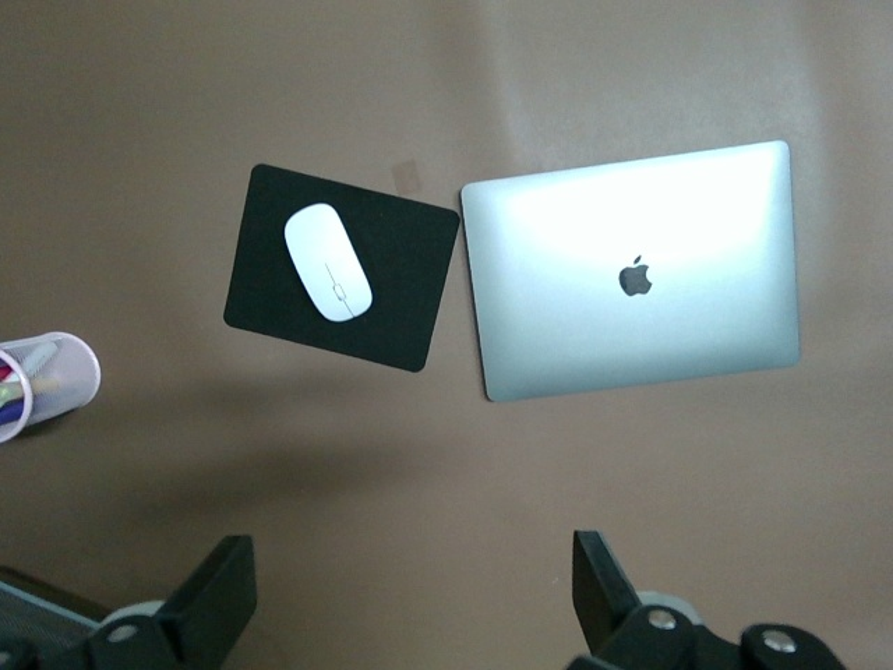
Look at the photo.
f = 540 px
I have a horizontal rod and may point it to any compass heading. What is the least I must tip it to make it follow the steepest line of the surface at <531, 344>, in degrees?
1

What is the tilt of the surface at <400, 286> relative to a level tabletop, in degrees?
1

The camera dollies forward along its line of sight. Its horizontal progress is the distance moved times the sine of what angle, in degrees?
8

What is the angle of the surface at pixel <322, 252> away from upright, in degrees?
83

